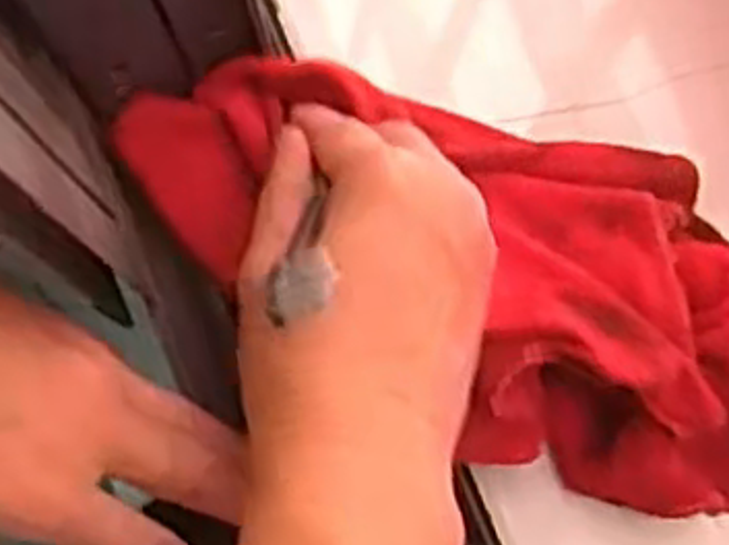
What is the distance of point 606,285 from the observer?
1.414ft

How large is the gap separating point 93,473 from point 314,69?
0.161 m

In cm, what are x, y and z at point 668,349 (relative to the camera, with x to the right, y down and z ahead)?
(9.6, 2.5, 42.1)

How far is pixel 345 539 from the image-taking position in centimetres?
32.4

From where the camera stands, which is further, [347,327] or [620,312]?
[620,312]

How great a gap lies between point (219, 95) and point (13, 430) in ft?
0.495

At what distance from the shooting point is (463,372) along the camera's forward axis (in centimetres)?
36.9

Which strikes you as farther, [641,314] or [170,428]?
[641,314]

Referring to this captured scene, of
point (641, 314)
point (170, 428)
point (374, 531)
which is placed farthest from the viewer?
point (641, 314)

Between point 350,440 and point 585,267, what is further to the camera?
point 585,267

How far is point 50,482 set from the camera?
0.361 m

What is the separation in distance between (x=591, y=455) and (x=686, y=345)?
0.053m

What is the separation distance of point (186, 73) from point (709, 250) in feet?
0.604

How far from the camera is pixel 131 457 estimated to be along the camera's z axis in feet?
1.239

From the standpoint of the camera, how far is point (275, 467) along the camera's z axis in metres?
0.336

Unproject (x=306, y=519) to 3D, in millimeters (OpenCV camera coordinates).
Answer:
(-14, 60, 326)

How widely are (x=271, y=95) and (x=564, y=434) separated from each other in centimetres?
15.3

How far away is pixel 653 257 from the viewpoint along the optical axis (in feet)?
1.431

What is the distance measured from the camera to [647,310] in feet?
1.404

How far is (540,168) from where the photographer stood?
17.90 inches

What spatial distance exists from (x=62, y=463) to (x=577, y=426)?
176mm

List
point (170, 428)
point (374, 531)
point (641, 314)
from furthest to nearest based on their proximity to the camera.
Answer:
point (641, 314)
point (170, 428)
point (374, 531)

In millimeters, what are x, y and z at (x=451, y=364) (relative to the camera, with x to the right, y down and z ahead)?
(24, 25, 365)
